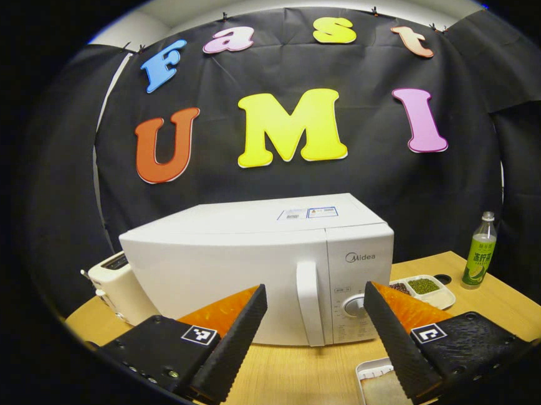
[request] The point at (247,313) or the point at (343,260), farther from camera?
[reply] point at (343,260)
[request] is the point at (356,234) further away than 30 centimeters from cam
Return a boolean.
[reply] False
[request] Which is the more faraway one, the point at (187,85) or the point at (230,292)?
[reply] point at (187,85)
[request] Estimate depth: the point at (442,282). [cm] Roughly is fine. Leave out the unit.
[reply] 29
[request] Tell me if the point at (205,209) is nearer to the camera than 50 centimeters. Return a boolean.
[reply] True
